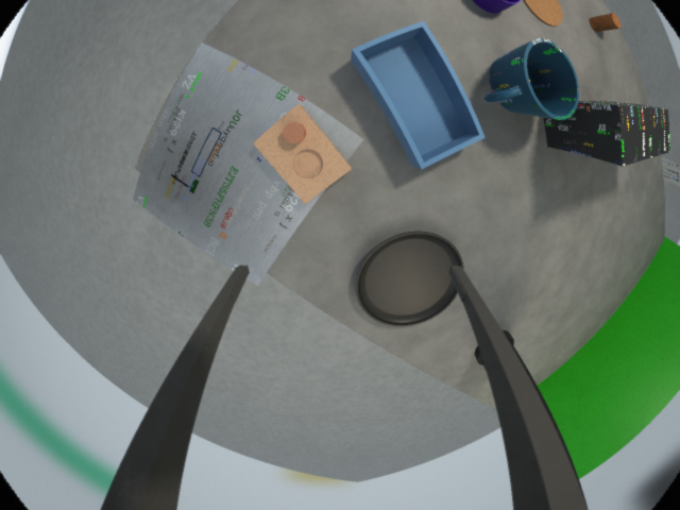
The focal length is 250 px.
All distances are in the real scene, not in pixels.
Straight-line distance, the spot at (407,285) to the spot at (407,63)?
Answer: 297 millimeters
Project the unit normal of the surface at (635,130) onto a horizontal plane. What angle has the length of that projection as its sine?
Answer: 0 degrees
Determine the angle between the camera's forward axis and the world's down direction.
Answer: 27 degrees
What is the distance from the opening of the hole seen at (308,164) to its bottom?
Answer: 5 millimeters
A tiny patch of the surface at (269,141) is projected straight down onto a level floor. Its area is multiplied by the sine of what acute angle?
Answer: 90 degrees
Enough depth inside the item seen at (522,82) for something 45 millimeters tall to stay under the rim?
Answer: Yes
